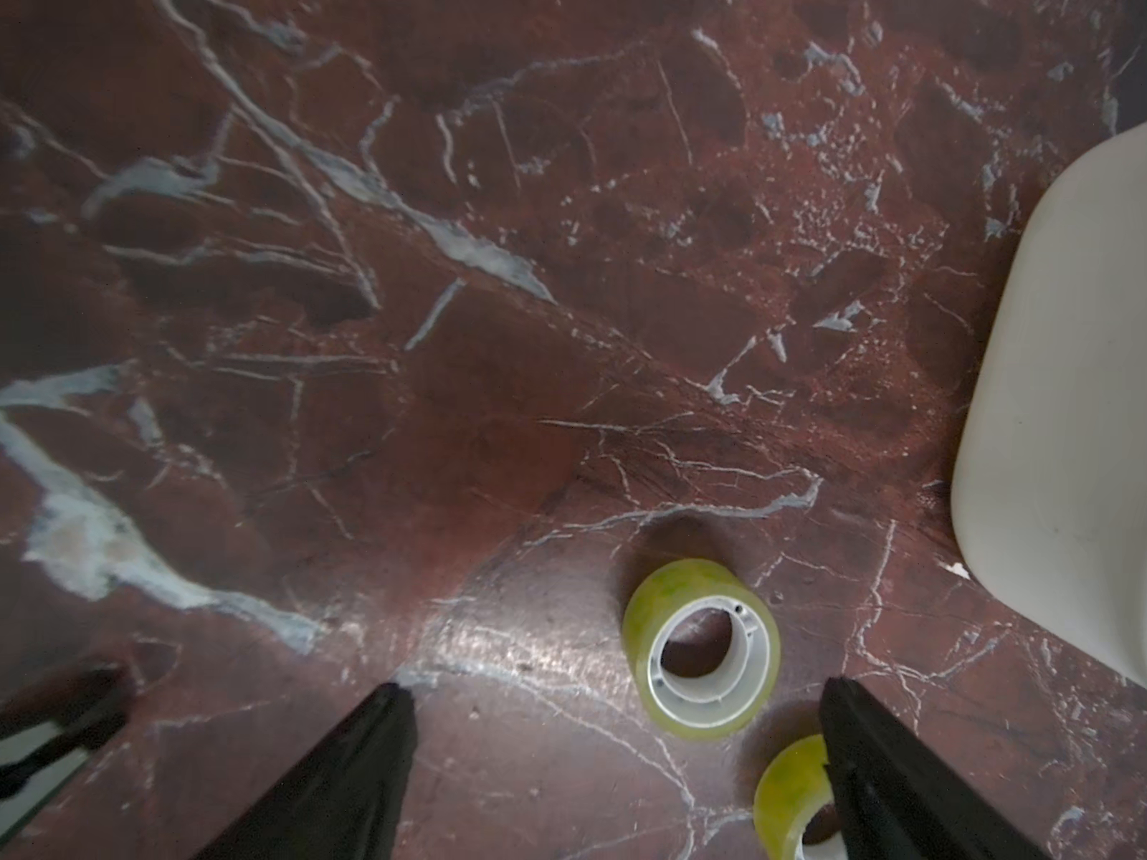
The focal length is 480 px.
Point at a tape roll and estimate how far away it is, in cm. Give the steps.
Position in the image: (705, 706)
Endpoints: (632, 671), (774, 624)
Apparent span = √((774 - 632)² + (671 - 624)²) = 150 px
Physical span ≈ 4.1 cm
Depth = focal length · physical span / apparent span = 480 · 4.1 / 150 = 13.1 cm
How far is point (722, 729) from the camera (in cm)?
13.4
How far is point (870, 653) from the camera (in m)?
0.16
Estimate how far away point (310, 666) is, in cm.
12.7
